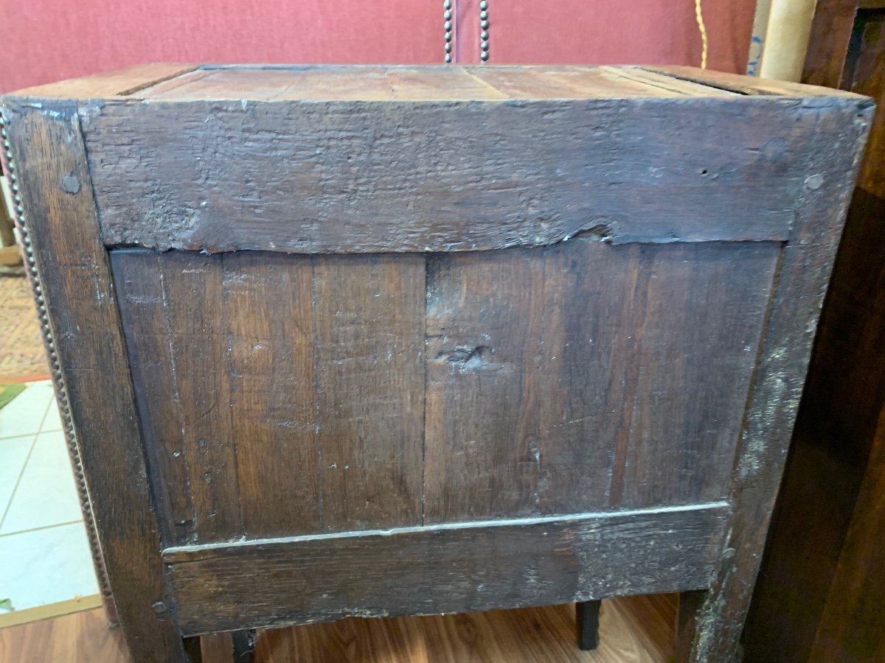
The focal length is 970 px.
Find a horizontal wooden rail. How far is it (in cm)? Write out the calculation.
Location: (443, 169)
Endpoints: (93, 175), (820, 175)
Span in pixels = 820 - 93 = 727 px
Actual span ≈ 50.2 cm
Distance = focal length × actual span / span in pixels = 970 × 50.2 / 727 = 67.0 cm
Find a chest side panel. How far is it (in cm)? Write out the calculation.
Location: (441, 381)
Endpoints: (138, 398), (754, 361)
Span in pixels = √((754 - 138)² + (398 - 361)²) = 617 px
Actual span ≈ 46.8 cm
Distance = focal length × actual span / span in pixels = 970 × 46.8 / 617 = 73.6 cm
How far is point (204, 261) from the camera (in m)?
0.69
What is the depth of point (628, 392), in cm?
75.7
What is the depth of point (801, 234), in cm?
71.6
